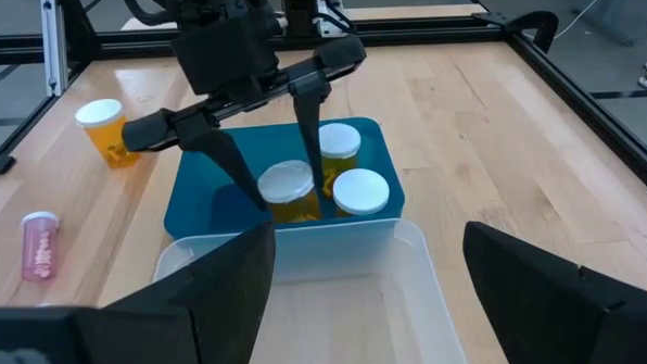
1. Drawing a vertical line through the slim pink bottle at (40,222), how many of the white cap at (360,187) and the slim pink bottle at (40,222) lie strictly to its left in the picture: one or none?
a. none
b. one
a
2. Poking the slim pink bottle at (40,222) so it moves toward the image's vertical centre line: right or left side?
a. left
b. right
a
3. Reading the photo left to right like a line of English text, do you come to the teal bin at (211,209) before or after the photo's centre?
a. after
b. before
b
